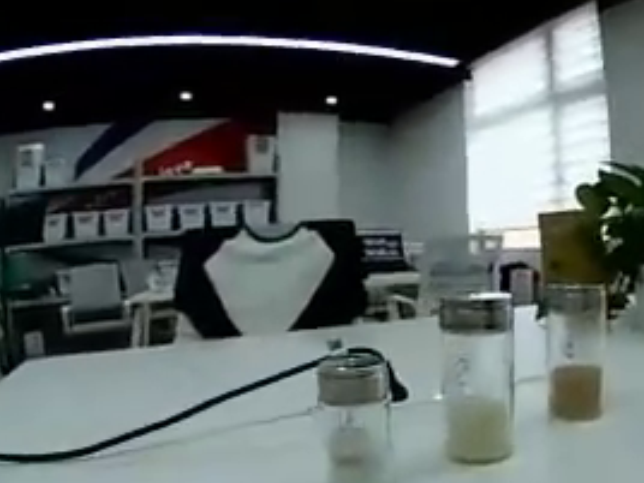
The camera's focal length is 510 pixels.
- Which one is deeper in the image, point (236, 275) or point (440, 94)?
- Point (440, 94)
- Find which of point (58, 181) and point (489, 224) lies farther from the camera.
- Point (58, 181)
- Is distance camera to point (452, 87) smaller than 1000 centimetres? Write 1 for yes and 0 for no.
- 1
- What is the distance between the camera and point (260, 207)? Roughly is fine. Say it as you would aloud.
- Five hundred nine centimetres
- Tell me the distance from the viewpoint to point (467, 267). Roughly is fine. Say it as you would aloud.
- Two hundred fifty centimetres
